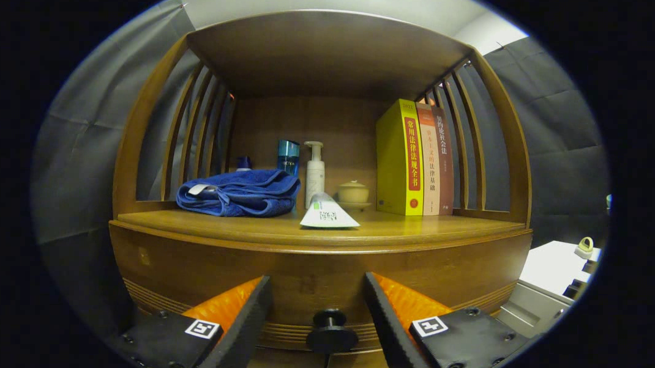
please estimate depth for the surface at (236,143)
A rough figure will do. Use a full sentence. From where the picture was taken, the surface at (236,143) is about 0.52 meters away.
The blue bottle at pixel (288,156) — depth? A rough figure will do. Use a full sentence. The depth of the blue bottle at pixel (288,156) is 0.46 meters.
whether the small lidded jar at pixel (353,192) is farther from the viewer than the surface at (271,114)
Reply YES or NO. NO
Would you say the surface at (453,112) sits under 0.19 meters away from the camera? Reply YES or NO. NO
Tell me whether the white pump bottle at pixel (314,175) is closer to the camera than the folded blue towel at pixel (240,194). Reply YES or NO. NO
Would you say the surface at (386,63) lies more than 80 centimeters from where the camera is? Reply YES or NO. NO
